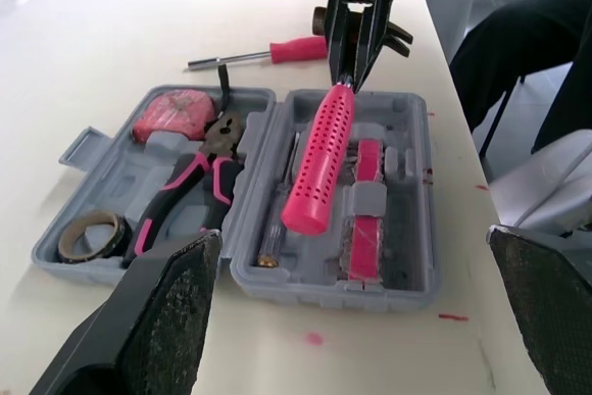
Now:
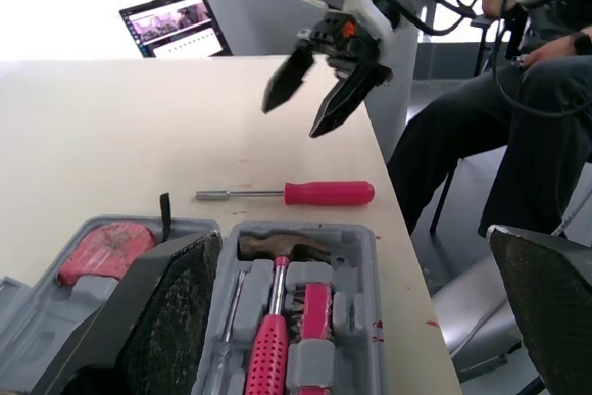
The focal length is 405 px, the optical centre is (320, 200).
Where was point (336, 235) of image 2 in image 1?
[387, 103]
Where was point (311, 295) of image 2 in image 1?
[364, 148]
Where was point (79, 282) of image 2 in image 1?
[151, 136]
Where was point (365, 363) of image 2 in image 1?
[415, 203]
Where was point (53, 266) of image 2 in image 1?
[127, 124]
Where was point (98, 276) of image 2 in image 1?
[168, 131]
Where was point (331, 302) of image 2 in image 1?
[383, 155]
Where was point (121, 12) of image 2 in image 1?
out of view
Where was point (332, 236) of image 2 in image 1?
[383, 104]
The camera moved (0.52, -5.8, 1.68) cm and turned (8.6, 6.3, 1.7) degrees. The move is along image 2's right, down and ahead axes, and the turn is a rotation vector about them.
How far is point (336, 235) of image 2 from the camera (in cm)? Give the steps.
Match in image 1: (387, 103)
Lens distortion: small
Without the rotation = (387, 103) rotated by (-8.6, -6.3, -1.7) degrees = (339, 165)
Disparity in y = 165 − 235 = -70 px
Pixels from centre = 165 − 200 = -35 px
Depth = (focal length × move down − pixels from centre × move ahead) / disparity = (405 × (-5.8) − (-35) × 1.68) / (-70) = (-2349 − (-58.8)) / (-70) = -2290.2 / (-70) = 32.7 cm
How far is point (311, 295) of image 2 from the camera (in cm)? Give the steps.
Match in image 1: (364, 148)
Lens distortion: small
Without the rotation = (364, 148) rotated by (-8.6, -6.3, -1.7) degrees = (318, 209)
Disparity in y = 209 − 295 = -86 px
Pixels from centre = 209 − 200 = 9 px
Depth = (focal length × move down − pixels from centre × move ahead) / disparity = (405 × (-5.8) − 9 × 1.68) / (-86) = (-2349 − 15.12) / (-86) = -2364.12 / (-86) = 27.5 cm
